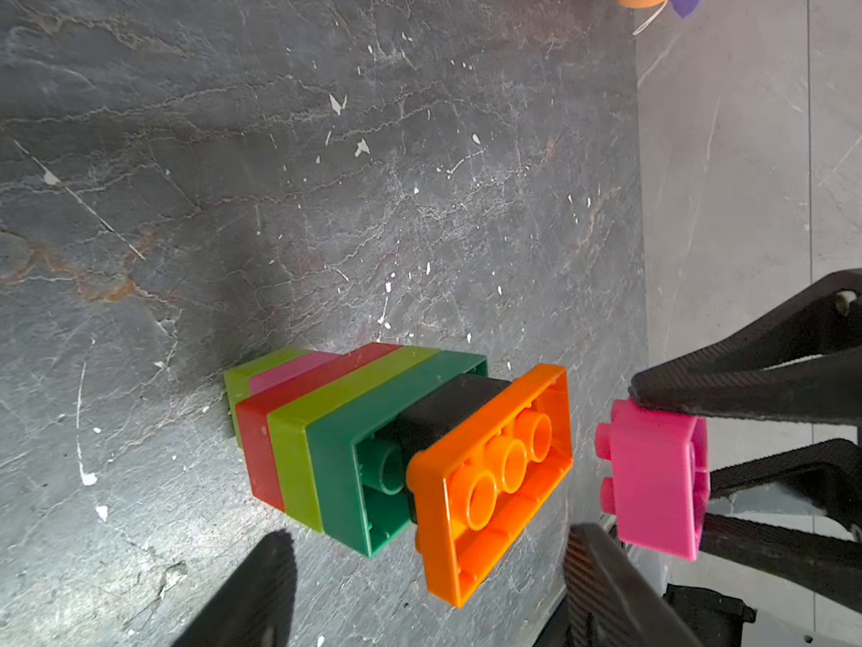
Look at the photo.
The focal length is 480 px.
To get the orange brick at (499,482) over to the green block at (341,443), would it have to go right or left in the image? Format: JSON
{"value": "left"}
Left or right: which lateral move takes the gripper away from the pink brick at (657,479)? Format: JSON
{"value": "left"}
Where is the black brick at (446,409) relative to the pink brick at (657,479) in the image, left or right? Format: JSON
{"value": "left"}
